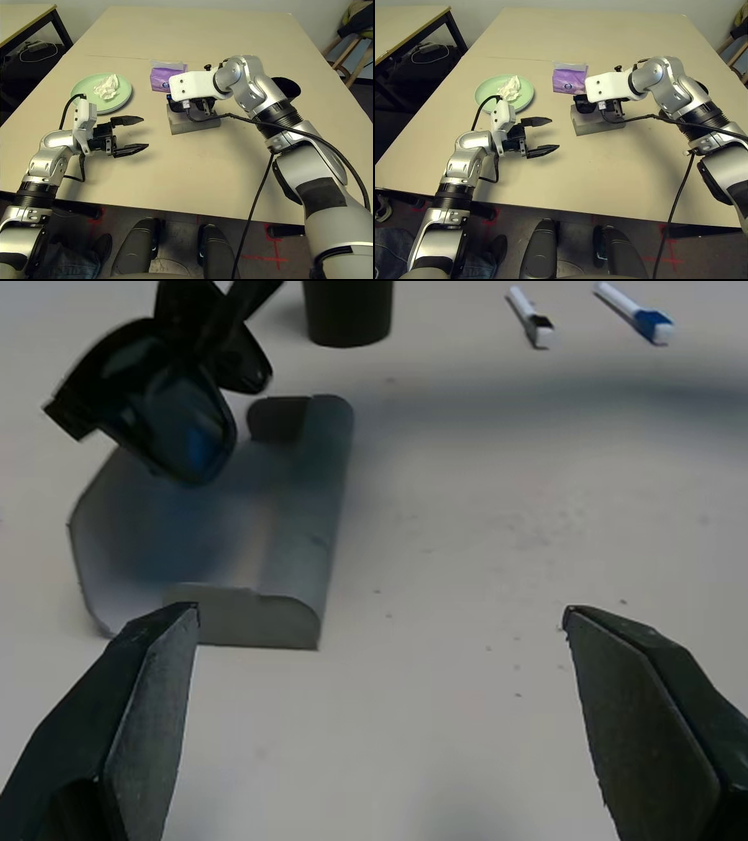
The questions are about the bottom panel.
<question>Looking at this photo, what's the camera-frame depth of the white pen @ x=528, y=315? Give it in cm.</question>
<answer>It's roughly 45.0 centimeters from the lens.</answer>
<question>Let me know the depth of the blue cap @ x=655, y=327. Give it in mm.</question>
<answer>Depth: 418 millimeters.</answer>
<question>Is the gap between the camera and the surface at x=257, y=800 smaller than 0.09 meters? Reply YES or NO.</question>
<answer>NO</answer>
